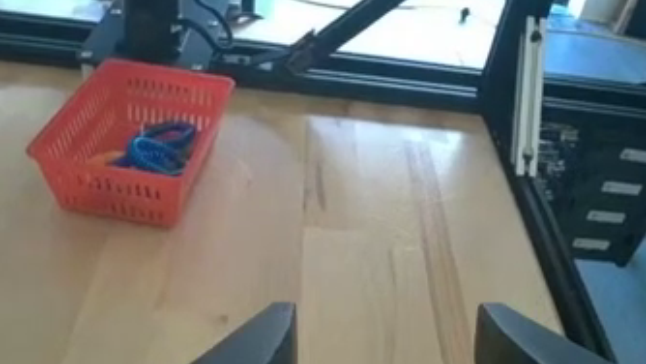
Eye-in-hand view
Guess how far the red basket is from the lens. Answer in m. Digits only.
0.558
the red basket, width
Answer in m. Digits only.
0.119
